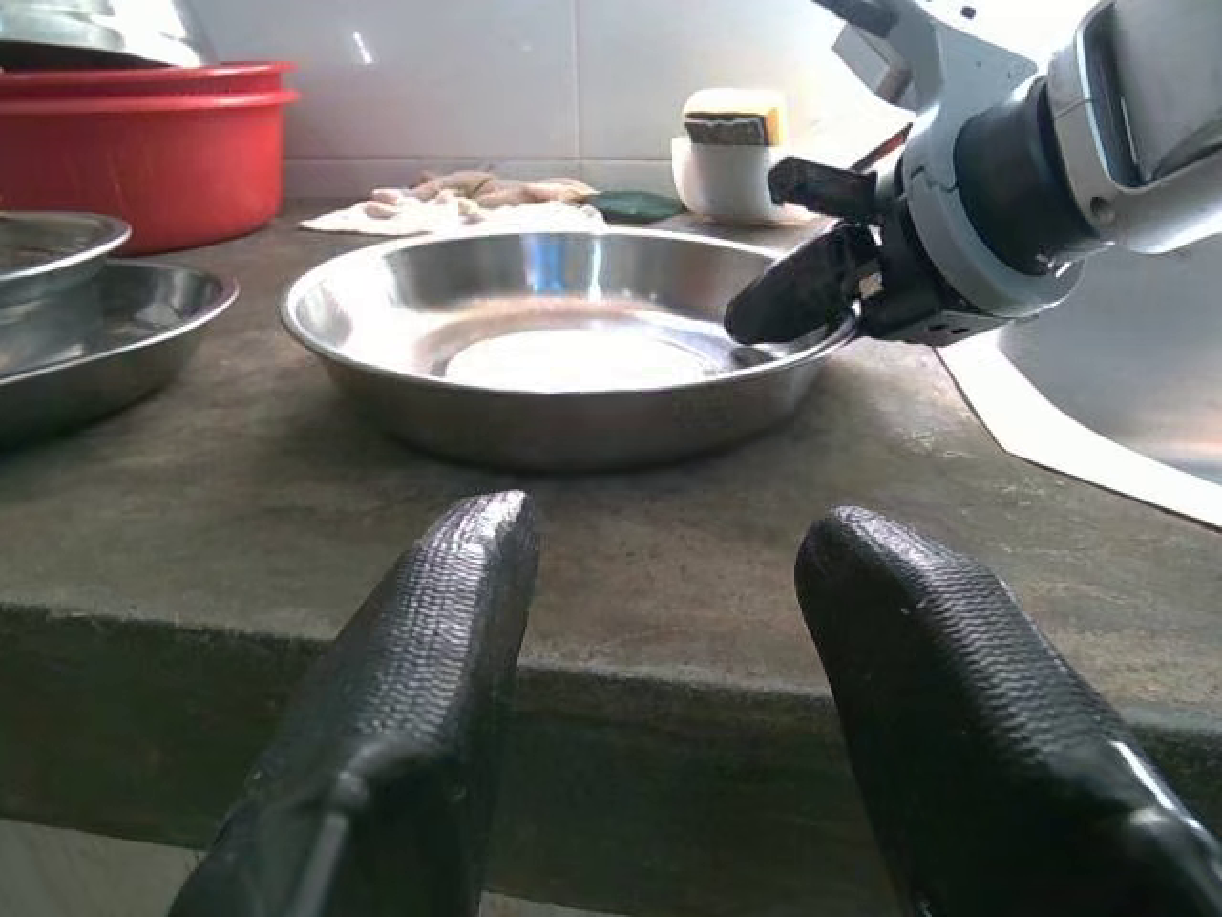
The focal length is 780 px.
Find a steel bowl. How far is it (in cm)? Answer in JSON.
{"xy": [541, 352], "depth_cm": 30.2}
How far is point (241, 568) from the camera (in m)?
0.177
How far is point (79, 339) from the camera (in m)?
0.250
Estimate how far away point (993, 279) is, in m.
0.203
